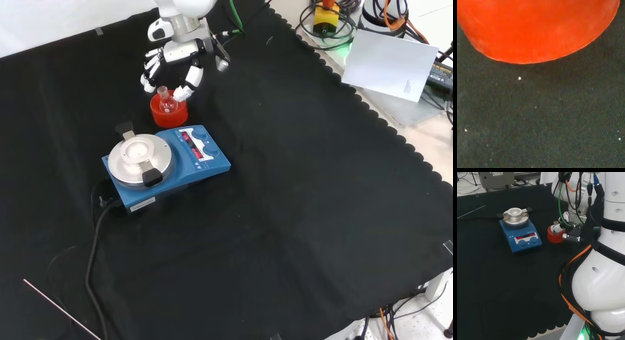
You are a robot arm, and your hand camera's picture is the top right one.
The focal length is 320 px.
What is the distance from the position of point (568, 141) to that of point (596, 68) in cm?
3.8

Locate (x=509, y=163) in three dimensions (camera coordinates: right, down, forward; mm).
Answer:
(-13, 33, 133)

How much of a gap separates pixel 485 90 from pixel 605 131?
60 millimetres

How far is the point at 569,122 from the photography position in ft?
0.46

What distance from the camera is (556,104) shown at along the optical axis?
0.14 metres

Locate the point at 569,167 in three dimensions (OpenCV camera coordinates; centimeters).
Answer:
(1.1, 3.2, 12.7)

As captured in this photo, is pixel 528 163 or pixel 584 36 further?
pixel 584 36

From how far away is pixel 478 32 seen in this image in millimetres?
153

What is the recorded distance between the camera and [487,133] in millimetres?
144

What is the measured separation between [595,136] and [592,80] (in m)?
0.03

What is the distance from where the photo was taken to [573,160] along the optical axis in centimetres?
12.9

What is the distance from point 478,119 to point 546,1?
0.202 ft

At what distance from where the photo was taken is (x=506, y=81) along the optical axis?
0.16 metres

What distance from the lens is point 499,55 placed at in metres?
0.16

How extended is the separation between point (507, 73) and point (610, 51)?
0.168ft

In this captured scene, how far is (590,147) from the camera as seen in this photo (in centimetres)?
13.0

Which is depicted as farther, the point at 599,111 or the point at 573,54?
the point at 573,54

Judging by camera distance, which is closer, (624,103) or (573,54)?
(624,103)

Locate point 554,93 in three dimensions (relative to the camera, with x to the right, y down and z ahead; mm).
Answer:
(6, 4, 149)

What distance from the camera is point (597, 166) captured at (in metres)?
0.13

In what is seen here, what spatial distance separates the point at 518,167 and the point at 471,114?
3.7cm
